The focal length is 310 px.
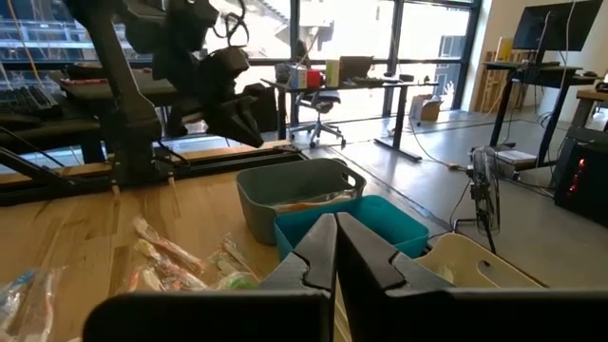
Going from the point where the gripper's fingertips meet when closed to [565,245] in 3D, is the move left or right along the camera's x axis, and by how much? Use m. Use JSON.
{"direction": "right", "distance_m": 1.573}

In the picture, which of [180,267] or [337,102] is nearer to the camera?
[180,267]

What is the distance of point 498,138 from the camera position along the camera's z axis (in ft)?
10.613

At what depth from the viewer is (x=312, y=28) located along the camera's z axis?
11.699 ft

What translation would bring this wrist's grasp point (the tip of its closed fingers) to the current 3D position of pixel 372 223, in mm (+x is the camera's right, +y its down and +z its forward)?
(90, 67, 390)

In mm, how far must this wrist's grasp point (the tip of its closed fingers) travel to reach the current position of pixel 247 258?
367

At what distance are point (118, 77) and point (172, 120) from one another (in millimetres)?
296

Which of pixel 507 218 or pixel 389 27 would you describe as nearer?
pixel 507 218

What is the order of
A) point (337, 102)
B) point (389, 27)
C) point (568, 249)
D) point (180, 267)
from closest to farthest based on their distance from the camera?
point (180, 267)
point (568, 249)
point (337, 102)
point (389, 27)

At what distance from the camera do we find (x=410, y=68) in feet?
14.434

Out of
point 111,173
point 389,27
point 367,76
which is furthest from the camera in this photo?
point 389,27

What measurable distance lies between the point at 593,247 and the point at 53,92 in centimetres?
286.9

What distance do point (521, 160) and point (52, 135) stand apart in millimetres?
3255

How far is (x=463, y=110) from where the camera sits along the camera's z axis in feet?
16.909

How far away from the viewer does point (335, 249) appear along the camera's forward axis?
0.082 metres

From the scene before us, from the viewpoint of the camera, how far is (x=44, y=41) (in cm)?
280.8

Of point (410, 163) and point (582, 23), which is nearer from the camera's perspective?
point (582, 23)

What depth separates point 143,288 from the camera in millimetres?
337

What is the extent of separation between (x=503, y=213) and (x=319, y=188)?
2150 millimetres

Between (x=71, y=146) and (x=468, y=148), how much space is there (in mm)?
3579

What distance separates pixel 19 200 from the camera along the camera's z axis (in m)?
0.573

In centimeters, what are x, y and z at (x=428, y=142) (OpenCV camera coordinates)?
(138.5, -32.9, 360.4)

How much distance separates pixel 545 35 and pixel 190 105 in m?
2.943

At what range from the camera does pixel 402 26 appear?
4.107 metres

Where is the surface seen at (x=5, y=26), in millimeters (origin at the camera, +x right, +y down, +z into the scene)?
(-2667, -1264, 2679)

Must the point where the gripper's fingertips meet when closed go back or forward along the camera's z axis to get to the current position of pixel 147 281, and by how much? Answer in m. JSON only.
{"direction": "forward", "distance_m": 0.235}

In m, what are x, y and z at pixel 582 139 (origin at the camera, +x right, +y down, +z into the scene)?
(1.977, -0.232, 2.217)
